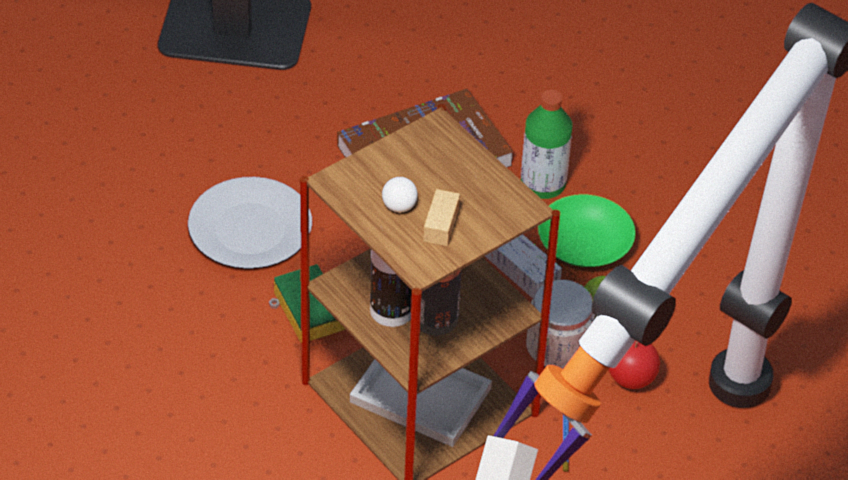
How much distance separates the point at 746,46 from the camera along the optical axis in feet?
12.388

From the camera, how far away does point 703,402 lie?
3.295 meters

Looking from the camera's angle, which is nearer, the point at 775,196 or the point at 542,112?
the point at 775,196

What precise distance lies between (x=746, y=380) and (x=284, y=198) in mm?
726

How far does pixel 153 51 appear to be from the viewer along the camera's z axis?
372.7 cm

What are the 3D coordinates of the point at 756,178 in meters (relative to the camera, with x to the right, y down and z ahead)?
(0.493, -0.091, 3.583)

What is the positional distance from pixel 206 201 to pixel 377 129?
0.926 ft

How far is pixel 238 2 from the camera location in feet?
12.096

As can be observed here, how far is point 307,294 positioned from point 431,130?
27.9cm

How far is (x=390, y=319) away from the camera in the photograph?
3093mm

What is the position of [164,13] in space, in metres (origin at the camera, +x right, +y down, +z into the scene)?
(-0.406, -0.354, 3.785)

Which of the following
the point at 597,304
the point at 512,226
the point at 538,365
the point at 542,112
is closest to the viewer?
the point at 597,304

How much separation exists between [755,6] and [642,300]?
1.258m

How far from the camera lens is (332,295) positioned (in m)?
3.135

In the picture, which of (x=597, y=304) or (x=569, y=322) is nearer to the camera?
(x=597, y=304)

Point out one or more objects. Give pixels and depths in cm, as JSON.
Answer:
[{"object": "tray", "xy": [433, 406], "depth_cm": 326.4}, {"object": "jar", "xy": [562, 322], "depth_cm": 325.7}]

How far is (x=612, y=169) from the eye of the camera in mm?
3587

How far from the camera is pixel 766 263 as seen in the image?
310.5 cm
